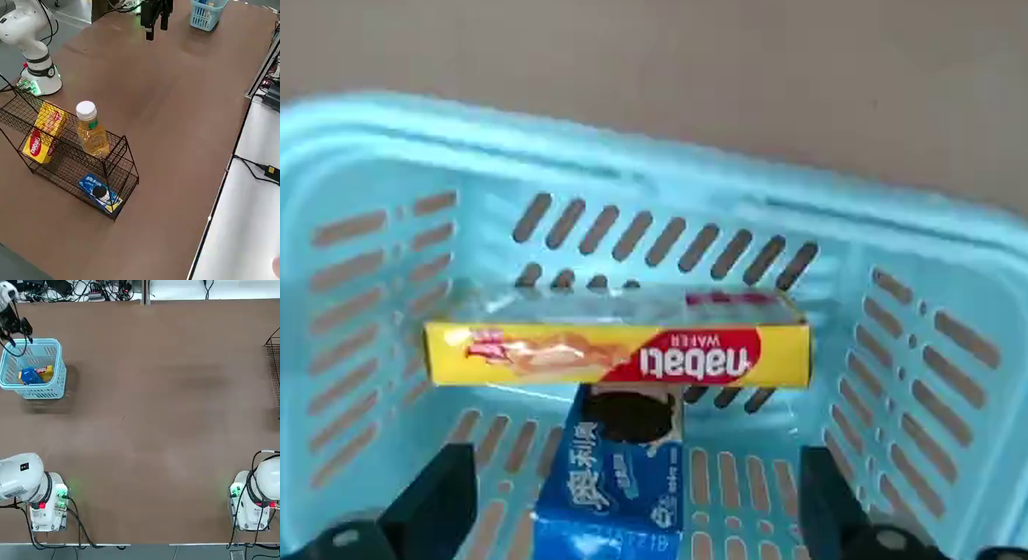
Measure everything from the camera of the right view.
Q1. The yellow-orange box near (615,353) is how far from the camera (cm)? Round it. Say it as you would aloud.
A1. twenty-nine centimetres

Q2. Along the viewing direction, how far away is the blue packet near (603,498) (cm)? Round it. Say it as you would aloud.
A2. twenty-four centimetres

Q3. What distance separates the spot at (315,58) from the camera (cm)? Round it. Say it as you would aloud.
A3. thirty-five centimetres

